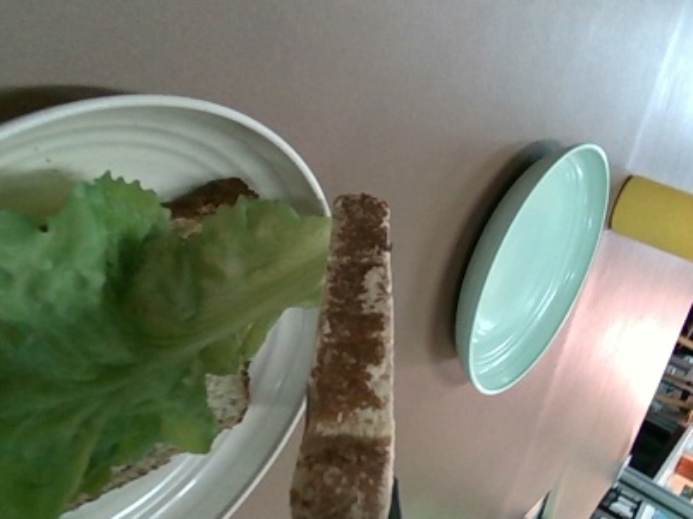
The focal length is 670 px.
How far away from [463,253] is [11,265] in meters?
0.31

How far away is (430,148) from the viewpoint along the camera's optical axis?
35.9 centimetres

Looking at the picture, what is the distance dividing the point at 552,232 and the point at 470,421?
0.585 feet

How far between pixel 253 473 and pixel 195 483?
0.03 m

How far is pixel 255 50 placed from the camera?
0.25m

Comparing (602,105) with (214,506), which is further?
(602,105)

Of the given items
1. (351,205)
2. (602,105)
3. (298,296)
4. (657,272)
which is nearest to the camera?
(351,205)

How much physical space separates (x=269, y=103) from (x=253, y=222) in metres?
0.06

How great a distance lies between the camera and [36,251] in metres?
0.17

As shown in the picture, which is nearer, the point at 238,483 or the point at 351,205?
the point at 351,205

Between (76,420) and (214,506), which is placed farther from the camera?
(214,506)

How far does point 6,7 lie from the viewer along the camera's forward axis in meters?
0.18

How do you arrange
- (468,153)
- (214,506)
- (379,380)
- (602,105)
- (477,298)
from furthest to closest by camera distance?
(602,105), (477,298), (468,153), (214,506), (379,380)

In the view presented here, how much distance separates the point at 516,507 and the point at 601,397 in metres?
0.25

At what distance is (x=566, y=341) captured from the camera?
70.5cm

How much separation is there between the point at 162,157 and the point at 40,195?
1.55 inches

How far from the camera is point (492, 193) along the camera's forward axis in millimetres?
436

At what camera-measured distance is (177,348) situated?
8.51 inches

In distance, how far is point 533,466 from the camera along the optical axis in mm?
815

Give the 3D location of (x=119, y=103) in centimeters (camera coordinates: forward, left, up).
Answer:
(18.7, 6.2, 4.3)

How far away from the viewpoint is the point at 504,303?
20.31 inches

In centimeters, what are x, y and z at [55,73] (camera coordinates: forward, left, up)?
(19.8, 8.3, 5.4)

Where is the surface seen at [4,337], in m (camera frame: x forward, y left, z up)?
(0.178, 0.088, -0.020)
